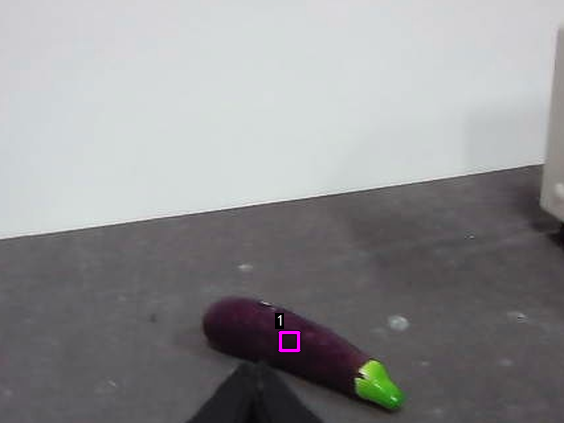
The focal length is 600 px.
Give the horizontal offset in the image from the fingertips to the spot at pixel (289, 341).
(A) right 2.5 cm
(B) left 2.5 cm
A
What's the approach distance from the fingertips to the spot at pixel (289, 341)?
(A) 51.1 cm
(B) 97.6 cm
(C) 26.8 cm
C
